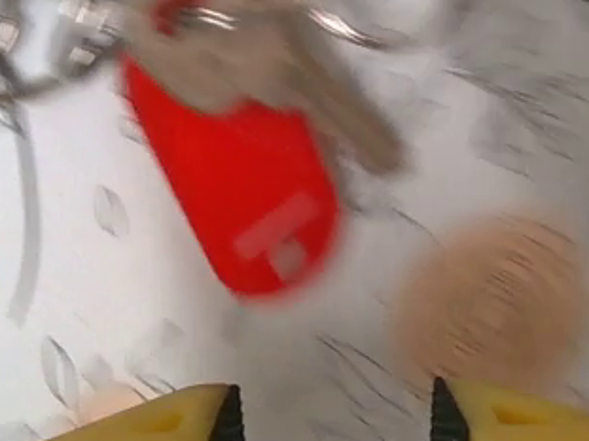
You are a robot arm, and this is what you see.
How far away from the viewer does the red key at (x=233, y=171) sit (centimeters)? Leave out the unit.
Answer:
11.1
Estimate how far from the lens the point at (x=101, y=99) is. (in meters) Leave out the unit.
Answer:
0.107
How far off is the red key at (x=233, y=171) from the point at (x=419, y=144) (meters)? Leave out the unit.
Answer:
0.031
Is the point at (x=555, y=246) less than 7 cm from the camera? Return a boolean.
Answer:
false
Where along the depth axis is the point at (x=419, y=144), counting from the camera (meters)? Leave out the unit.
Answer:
0.119
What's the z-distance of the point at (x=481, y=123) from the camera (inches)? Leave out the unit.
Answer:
4.7
